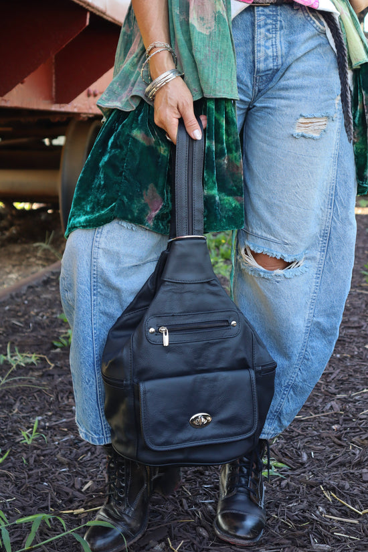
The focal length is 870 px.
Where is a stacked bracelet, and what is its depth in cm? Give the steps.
Location: (150, 55)
Opposite edges: (140, 75), (167, 44)
Span in the image = sqrt((167 - 140)^2 + (75 - 44)^2) = 41 px
Real span ≈ 6.5 cm
Distance from the camera = focal length * real span / span in the image = 870 * 6.5 / 41 = 137.9 cm
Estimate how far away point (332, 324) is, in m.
1.530
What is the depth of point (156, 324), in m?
1.344
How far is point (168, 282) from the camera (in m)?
1.353
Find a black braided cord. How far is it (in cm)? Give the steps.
Location: (341, 71)
Opposite edges: (332, 14), (352, 140)
Span in the image = sqrt((352 - 332)^2 + (140 - 14)^2) = 128 px
Real span ≈ 20.6 cm
Distance from the camera = focal length * real span / span in the image = 870 * 20.6 / 128 = 140.0 cm
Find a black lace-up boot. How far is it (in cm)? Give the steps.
Location: (242, 499)
Opposite edges: (234, 543), (259, 440)
Span in the image = sqrt((259 - 234)^2 + (543 - 440)^2) = 106 px
Real span ≈ 18.9 cm
Distance from the camera = focal length * real span / span in the image = 870 * 18.9 / 106 = 155.1 cm
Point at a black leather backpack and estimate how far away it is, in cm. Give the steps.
Location: (185, 352)
Opposite edges: (182, 124), (185, 464)
Span in the image = sqrt((185 - 182)^2 + (464 - 124)^2) = 340 px
Real span ≈ 53.6 cm
Distance from the camera = focal length * real span / span in the image = 870 * 53.6 / 340 = 137.2 cm
